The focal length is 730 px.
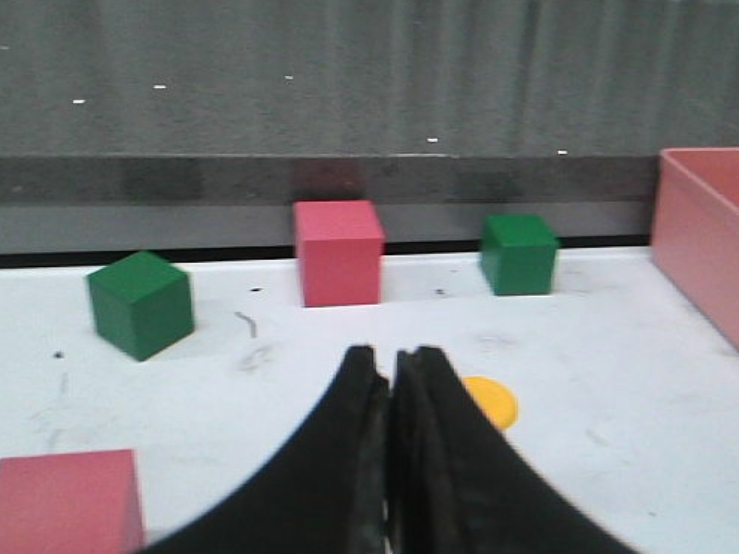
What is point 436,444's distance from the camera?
0.085 metres

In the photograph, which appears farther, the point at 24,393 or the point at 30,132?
the point at 30,132

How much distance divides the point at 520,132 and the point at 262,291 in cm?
26.8

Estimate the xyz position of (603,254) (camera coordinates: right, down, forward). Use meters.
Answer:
(0.210, -0.020, 0.649)

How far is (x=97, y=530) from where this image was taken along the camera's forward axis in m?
0.314

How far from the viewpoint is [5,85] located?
64.5 cm

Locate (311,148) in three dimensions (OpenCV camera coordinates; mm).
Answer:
(-46, -102, 579)

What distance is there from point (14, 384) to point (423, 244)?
1.063 ft

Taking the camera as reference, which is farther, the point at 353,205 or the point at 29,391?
the point at 353,205

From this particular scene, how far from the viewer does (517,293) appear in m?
0.586

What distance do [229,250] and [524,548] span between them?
55.9 centimetres

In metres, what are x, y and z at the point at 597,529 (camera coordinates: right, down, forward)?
(0.021, 0.023, 0.068)

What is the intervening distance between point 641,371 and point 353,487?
481 millimetres

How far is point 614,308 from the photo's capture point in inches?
22.75

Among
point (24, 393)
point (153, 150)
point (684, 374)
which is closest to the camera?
point (24, 393)

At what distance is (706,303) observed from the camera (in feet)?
1.860

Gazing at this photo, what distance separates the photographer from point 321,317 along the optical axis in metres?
0.549

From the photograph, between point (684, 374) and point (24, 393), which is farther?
point (684, 374)

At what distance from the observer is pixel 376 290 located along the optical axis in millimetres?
560

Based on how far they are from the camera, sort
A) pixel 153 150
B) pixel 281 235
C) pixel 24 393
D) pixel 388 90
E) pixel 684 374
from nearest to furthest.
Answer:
pixel 24 393 → pixel 684 374 → pixel 153 150 → pixel 281 235 → pixel 388 90

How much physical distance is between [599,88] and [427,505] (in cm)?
76.0

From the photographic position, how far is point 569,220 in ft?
2.095
